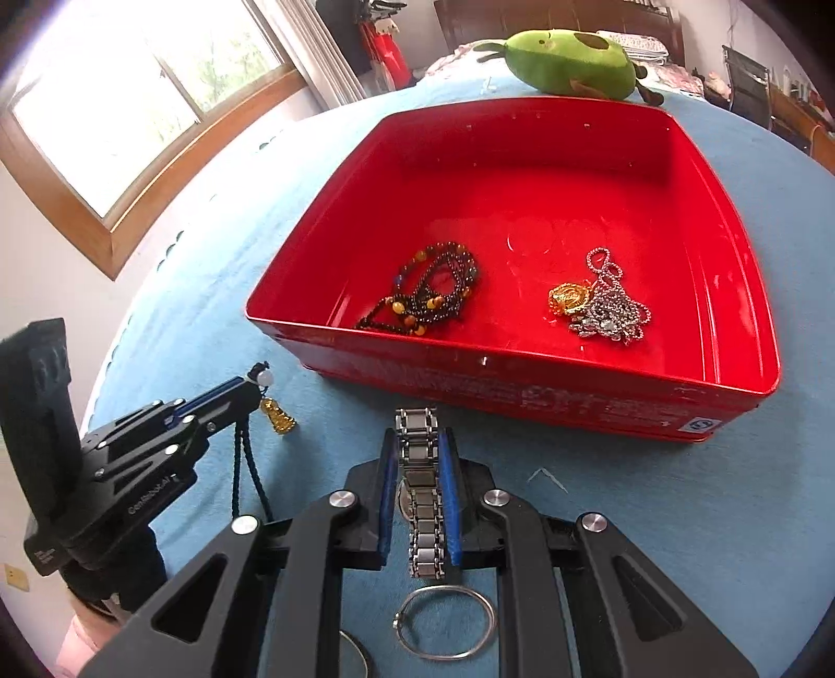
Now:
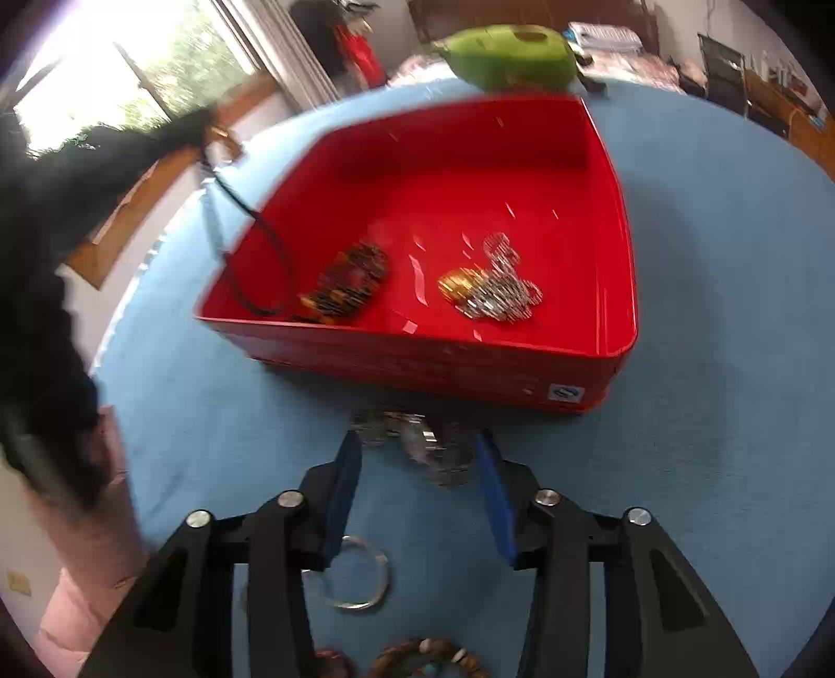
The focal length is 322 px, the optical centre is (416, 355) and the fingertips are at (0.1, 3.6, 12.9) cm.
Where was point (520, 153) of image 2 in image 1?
[603, 159]
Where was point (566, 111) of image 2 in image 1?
[653, 120]
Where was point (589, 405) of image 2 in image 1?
[706, 435]
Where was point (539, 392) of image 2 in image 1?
[676, 424]
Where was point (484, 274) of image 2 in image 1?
[592, 288]
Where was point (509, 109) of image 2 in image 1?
[594, 112]
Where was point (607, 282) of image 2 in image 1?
[715, 305]
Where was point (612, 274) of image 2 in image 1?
[728, 299]
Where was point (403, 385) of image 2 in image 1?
[498, 408]
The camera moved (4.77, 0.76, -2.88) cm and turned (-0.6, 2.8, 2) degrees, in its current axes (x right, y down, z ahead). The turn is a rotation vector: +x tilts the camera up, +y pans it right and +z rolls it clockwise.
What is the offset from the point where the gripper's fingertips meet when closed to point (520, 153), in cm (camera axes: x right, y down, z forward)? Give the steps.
Match in image 1: (603, 159)
Lens distortion: too large to triangulate
Estimated depth ≈ 22.6 cm
Right of the camera ≈ 8.9 cm
Down from the camera ≈ -17.5 cm
Offset = (right, down, depth) − fingertips = (8.9, -17.5, 22.6) − (0.1, 3.6, 12.9) = (8.8, -21.1, 9.7) cm
Would the fingertips close on that exact spot? no
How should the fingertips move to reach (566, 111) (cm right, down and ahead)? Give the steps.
Match in image 1: (653, 120)
Lens distortion: too large to triangulate
Estimated depth ≈ 17.4 cm
Right of the camera ≈ 11.6 cm
Down from the camera ≈ -18.9 cm
Offset = (right, down, depth) − fingertips = (11.6, -18.9, 17.4) − (0.1, 3.6, 12.9) = (11.5, -22.5, 4.5) cm
Would the fingertips close on that exact spot? no
